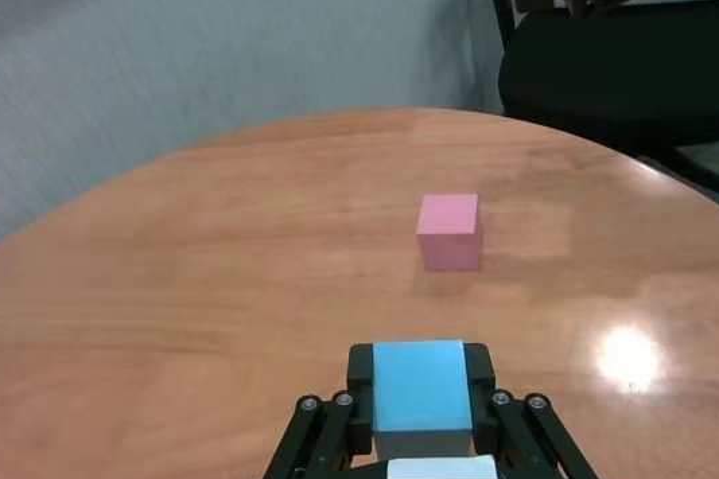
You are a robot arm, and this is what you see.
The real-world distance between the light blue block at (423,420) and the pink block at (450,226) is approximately 139 mm.
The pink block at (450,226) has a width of 33 mm.
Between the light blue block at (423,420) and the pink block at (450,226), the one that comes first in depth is the light blue block.
